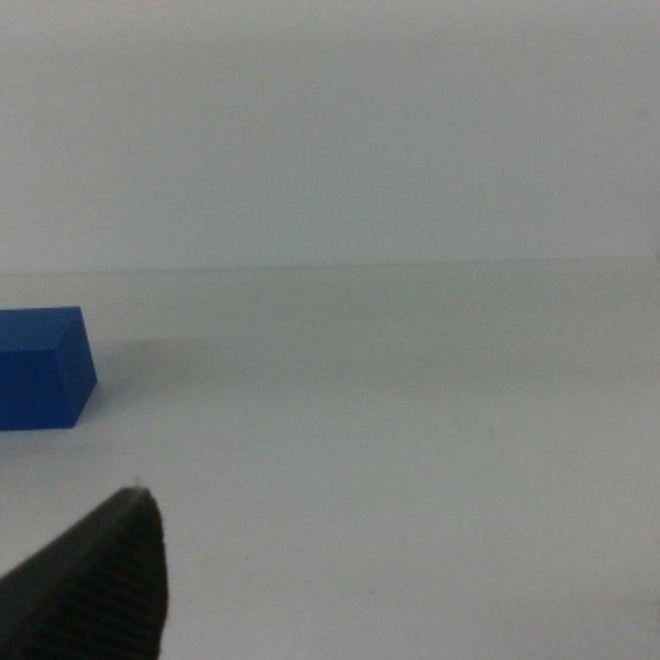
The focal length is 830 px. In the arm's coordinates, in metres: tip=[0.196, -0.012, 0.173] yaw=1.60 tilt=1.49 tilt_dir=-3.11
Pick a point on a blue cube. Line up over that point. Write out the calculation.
Blue cube: pixel (28, 365)
Spot straight below the gripper: below the picture
Offset right in the picture: about -0.191 m
Offset up in the picture: about 0.292 m
Picture right, in the arm's axes = (cos(yaw), sin(yaw)) = (cos(1.60), sin(1.60)) = (-0.029, 1.000)
Picture up, in the arm's axes = (-sin(yaw), cos(yaw)) = (-1.000, -0.029)
Move = offset right * picture right + offset up * picture up = -0.191 * (-0.029, 1.000) + 0.292 * (-1.000, -0.029) = (-0.286, -0.199) m
New position = tip + move = (0.196, -0.012) + (-0.286, -0.199) = (-0.090, -0.211) m
Length of the move = sqrt((-0.286)^2 + (-0.199)^2) = 0.348 m
Lined up before the move (within 0.02 m)? 0.348 >= 0.02, so no
